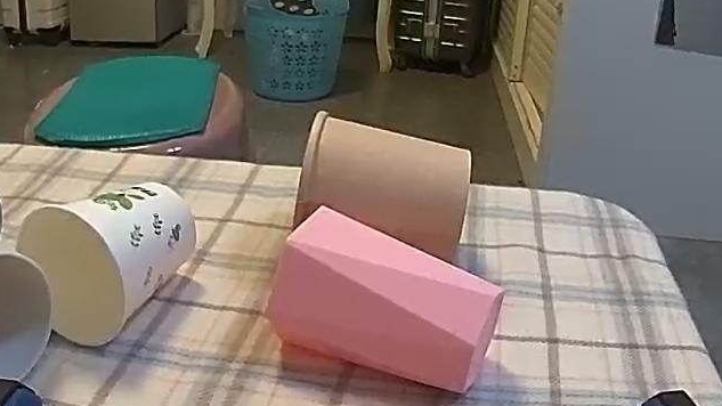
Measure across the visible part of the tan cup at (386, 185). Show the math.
Real span: about 8.8 cm
Edge pixels: (302, 166), (466, 205)
Span in pixels = sqrt((466 - 302)^2 + (205 - 166)^2) = 169 px
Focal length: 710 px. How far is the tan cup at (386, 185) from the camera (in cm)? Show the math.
Distance = focal length * real span / span in pixels = 710 * 8.8 / 169 = 37.0 cm
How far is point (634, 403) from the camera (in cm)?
30.6
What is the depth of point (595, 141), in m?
1.45
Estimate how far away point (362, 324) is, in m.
0.30
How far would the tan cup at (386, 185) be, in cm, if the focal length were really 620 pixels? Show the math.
Distance = focal length * real span / span in pixels = 620 * 8.8 / 169 = 32.3 cm
